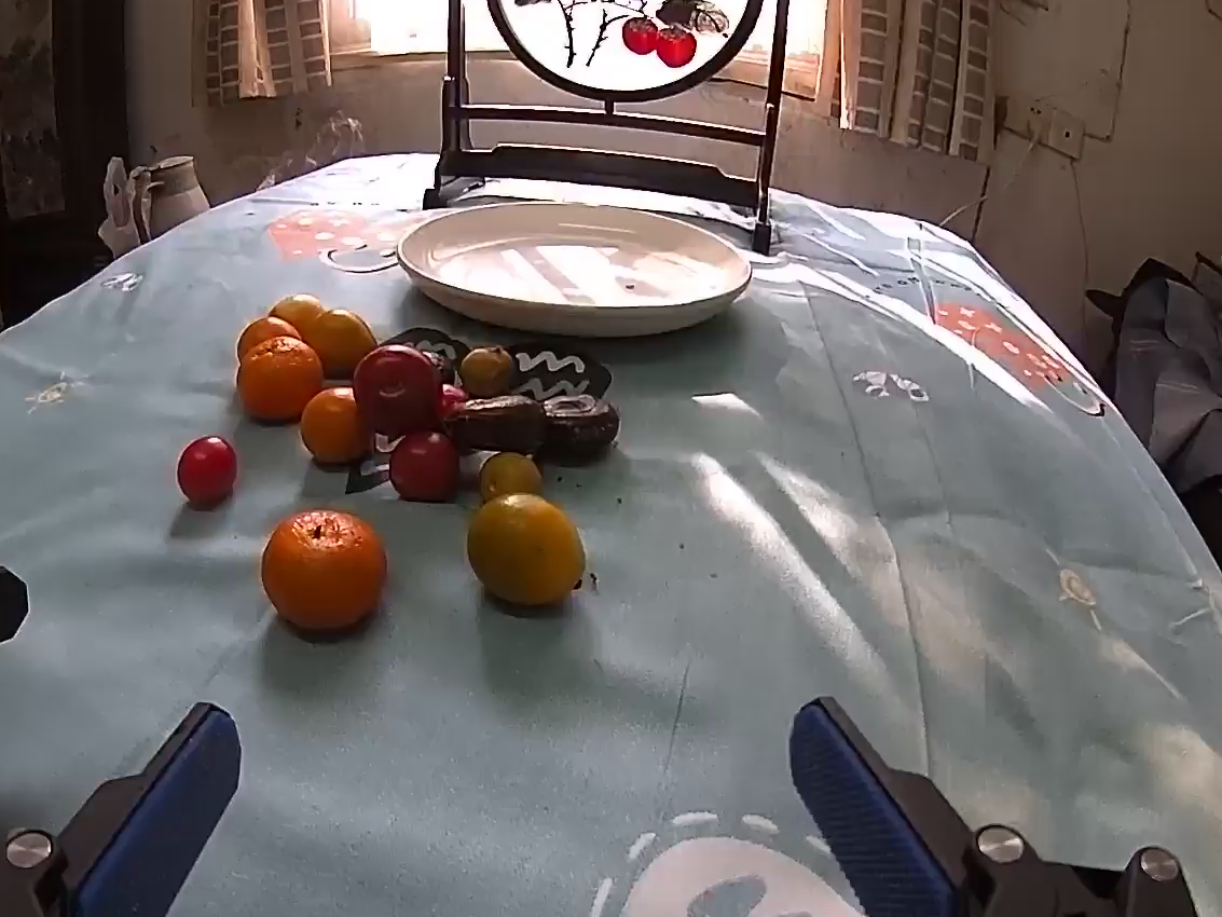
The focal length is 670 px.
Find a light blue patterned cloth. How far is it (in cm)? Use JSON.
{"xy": [505, 867], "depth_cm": 15.4}
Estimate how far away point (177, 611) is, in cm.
22.7
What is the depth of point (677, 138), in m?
1.12
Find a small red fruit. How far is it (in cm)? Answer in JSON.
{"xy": [205, 463], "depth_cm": 26.9}
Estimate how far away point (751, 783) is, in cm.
17.4
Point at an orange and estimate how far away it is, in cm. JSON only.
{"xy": [325, 565], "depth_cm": 21.1}
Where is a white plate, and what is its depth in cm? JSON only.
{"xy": [547, 269], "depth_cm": 48.6}
